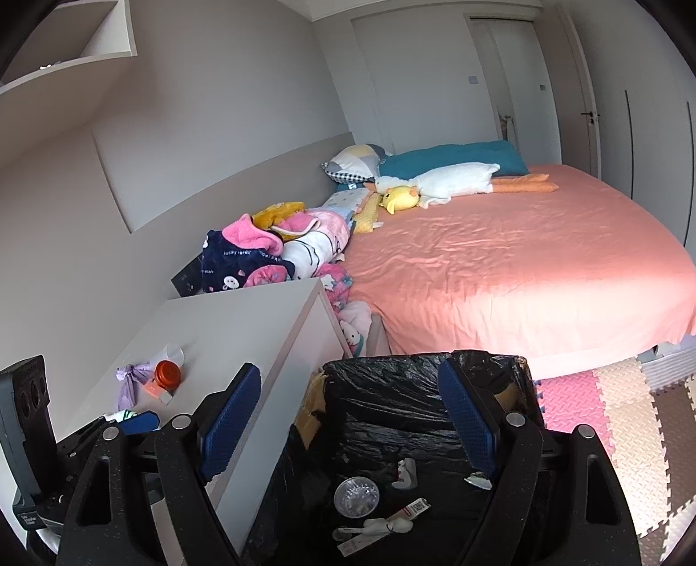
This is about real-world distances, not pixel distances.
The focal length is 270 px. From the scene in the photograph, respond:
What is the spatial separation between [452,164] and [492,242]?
855 millimetres

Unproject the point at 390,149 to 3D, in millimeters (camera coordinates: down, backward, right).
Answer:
(-1421, -2639, 447)

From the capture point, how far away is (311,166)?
64.36 inches

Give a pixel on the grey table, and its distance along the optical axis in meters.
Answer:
(243, 324), 0.425 meters

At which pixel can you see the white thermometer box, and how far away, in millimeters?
[408, 510], 320 millimeters

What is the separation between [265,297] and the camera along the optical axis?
483 millimetres

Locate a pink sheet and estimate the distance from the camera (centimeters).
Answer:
(527, 269), 75.1 centimeters

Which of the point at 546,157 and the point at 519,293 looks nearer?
the point at 519,293

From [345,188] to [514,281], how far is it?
1.462 metres

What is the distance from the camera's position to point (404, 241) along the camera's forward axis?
45.06 inches

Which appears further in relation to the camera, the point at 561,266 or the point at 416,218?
the point at 416,218

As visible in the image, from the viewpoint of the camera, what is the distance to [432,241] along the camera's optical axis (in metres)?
1.073

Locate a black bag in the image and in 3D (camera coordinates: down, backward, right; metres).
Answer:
(393,373), at (0.136, -0.393, 0.068)

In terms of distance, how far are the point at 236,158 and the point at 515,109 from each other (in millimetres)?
3868

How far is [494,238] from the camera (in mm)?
966

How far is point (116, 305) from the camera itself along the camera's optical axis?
19.55 inches

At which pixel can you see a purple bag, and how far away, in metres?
(128,384), 0.348 metres

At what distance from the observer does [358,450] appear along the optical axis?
426 millimetres

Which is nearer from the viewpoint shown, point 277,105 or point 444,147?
point 277,105

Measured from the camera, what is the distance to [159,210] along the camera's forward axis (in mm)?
643

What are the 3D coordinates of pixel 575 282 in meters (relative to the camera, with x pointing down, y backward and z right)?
(-0.012, -0.636, 0.710)

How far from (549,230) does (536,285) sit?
0.377 meters

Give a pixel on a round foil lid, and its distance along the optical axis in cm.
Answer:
[357, 494], 36.6 cm
